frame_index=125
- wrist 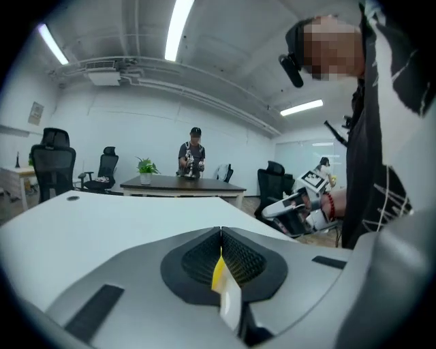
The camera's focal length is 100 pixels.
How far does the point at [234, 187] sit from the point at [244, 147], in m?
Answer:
~2.42 meters
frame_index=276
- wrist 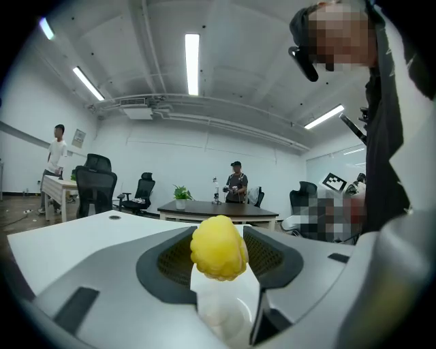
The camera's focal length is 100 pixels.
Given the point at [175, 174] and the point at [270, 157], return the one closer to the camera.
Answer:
The point at [175, 174]
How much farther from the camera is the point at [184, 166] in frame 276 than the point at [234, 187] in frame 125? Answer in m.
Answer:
1.47 meters
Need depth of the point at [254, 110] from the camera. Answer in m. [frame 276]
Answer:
~2.72 meters
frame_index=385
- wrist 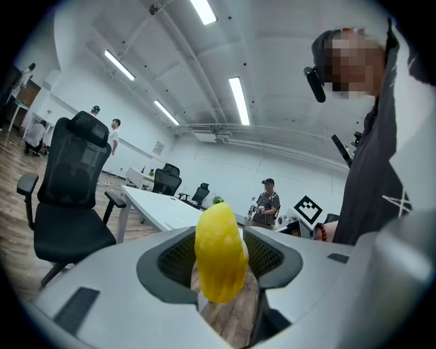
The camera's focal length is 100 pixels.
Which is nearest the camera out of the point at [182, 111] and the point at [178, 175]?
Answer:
The point at [178, 175]
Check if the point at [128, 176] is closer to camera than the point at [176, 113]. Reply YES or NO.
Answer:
YES
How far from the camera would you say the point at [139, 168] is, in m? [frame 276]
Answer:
~2.49 meters
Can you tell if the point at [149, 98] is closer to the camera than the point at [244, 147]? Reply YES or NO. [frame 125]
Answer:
YES
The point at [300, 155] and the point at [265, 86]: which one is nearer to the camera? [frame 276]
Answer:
The point at [265, 86]
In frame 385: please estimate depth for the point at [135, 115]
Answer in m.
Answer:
~3.04 meters
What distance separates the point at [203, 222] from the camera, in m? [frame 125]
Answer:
~0.35 meters
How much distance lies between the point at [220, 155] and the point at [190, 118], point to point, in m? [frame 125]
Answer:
~1.32 meters
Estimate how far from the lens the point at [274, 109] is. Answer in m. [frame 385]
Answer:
~2.43 meters
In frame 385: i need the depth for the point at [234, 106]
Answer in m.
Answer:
~2.85 meters
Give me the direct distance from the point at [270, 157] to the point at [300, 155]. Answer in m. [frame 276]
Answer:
~1.55 meters
